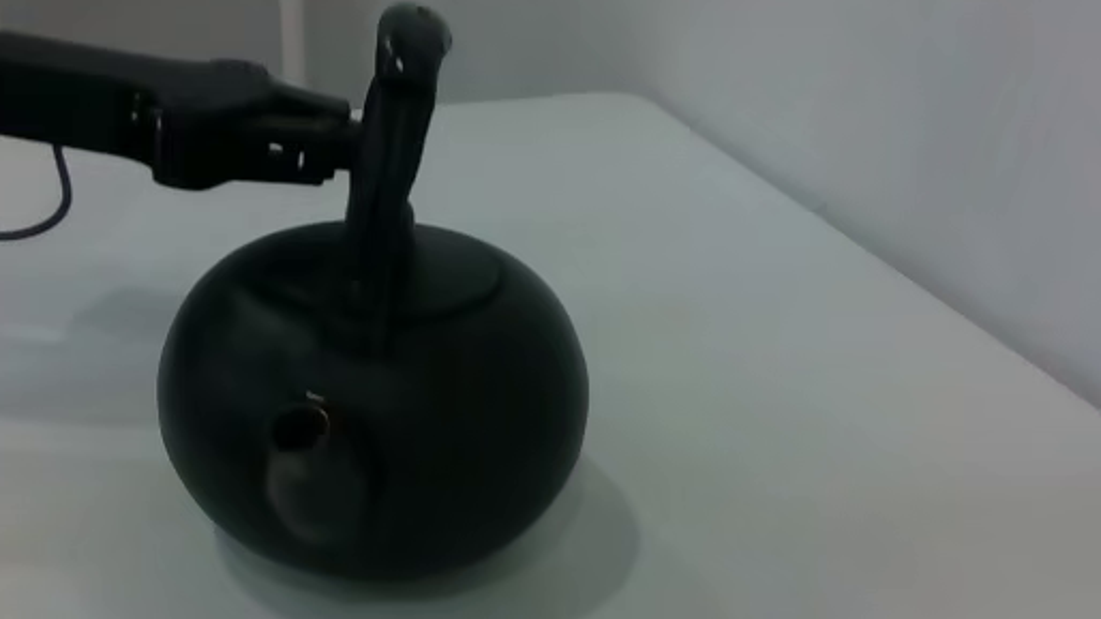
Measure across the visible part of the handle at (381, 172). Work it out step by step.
True size ≈ 1.5 cm
Edges: (355, 168), (414, 179)
Size in pixels = √((414 − 355)² + (179 − 168)²) = 60 px
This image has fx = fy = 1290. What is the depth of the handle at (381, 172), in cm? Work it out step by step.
Depth = focal length × true size / size in pixels = 1290 × 1.5 / 60 = 32.2 cm
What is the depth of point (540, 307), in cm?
35.8
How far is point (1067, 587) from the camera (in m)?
0.381
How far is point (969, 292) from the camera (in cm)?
53.4
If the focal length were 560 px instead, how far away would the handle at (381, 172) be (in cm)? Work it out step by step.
Depth = focal length × true size / size in pixels = 560 × 1.5 / 60 = 14.0 cm
